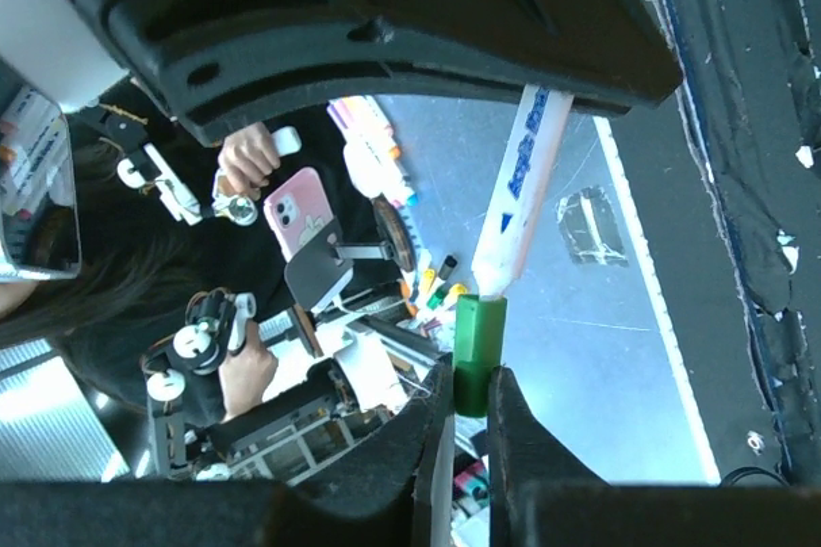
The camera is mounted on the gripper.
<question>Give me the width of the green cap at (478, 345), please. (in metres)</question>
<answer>About 0.012 m</answer>
